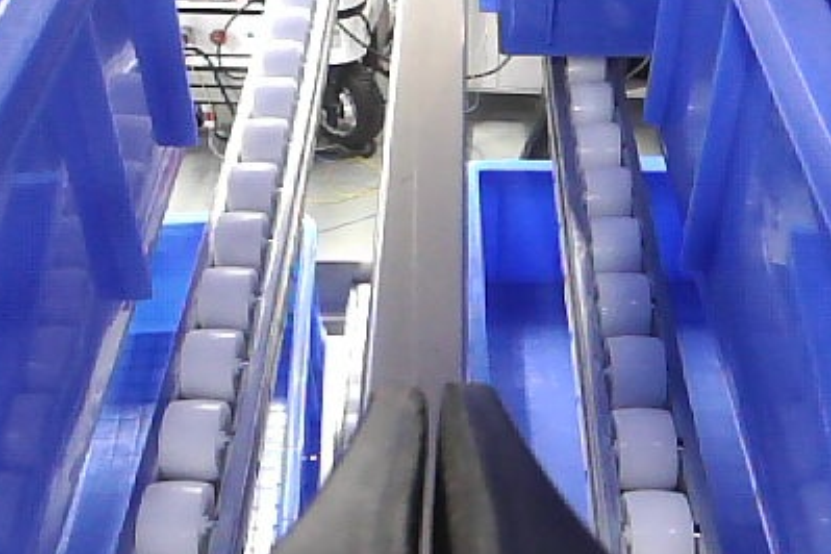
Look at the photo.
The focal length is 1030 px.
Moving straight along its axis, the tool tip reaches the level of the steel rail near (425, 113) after 383 millimetres.
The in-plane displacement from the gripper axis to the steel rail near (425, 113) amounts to 1 millimetre right and 68 millimetres down.
